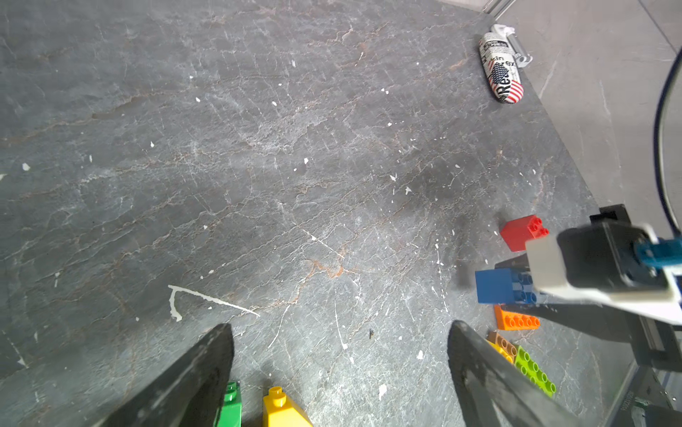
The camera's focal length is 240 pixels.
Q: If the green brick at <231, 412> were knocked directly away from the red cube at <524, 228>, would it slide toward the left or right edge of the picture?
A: Left
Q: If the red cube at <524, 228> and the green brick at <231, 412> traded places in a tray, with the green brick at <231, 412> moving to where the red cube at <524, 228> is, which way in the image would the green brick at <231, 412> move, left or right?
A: Right
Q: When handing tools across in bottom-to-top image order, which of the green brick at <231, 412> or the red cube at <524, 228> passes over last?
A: The red cube
